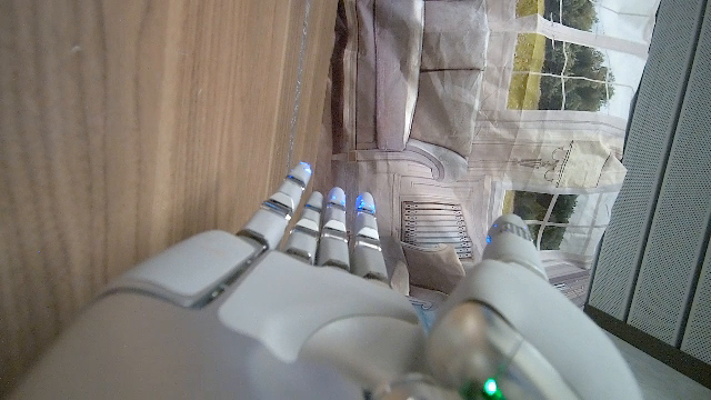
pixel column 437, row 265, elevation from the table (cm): 35
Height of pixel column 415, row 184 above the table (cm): 26
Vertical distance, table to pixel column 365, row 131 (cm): 11
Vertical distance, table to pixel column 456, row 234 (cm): 38
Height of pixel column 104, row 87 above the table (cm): 0
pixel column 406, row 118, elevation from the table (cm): 21
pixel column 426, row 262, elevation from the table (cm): 32
